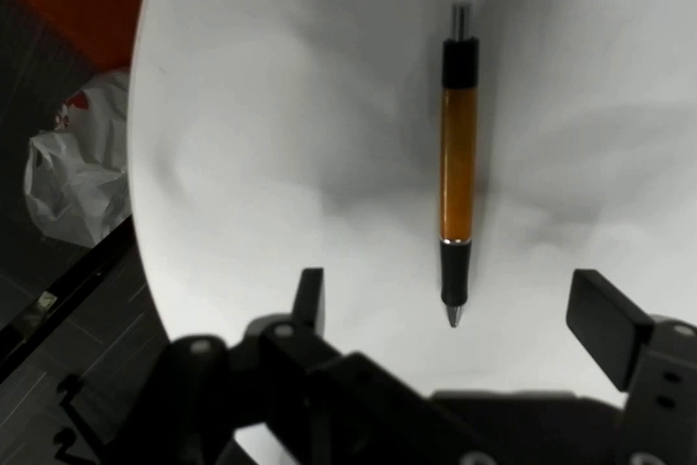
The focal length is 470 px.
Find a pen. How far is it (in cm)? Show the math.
Position in the image: (459, 162)
Edge pixels: (440, 164), (474, 165)
Size in the image = sqrt((474 - 440)^2 + (165 - 164)^2) = 34 px
True size ≈ 1.3 cm
Depth = focal length * true size / size in the image = 470 * 1.3 / 34 = 18.0 cm
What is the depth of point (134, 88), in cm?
18.6
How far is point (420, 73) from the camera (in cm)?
17.0
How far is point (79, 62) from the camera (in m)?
1.033
